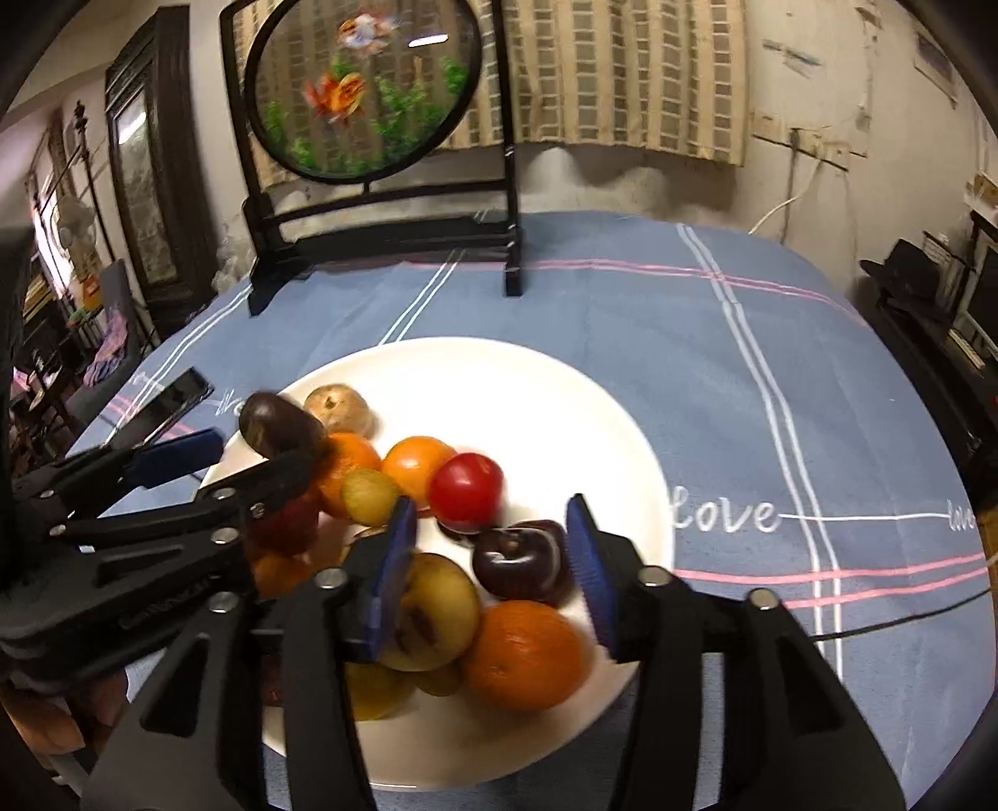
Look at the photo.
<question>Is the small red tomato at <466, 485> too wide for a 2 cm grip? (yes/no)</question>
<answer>Yes.</answer>
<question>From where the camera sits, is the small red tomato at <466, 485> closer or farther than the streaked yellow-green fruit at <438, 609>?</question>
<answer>Farther.</answer>
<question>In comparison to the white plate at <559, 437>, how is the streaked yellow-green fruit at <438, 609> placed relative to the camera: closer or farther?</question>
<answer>Closer.</answer>
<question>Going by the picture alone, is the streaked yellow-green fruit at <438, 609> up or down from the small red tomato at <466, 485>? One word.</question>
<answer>Down.</answer>
